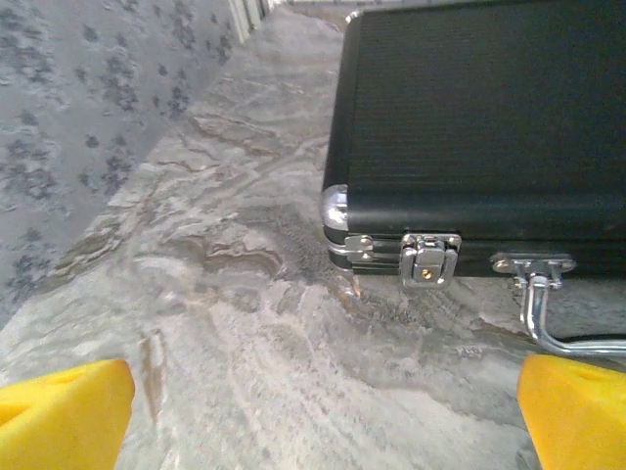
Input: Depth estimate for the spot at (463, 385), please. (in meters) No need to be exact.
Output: 0.18 m
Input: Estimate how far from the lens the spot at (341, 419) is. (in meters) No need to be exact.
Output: 0.18 m
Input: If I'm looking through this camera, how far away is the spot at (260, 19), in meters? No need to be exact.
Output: 0.50 m
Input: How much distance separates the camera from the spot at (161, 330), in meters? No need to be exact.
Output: 0.22 m
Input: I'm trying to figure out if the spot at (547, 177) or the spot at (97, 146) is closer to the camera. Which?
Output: The spot at (547, 177)
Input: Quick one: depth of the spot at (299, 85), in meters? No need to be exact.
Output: 0.36 m
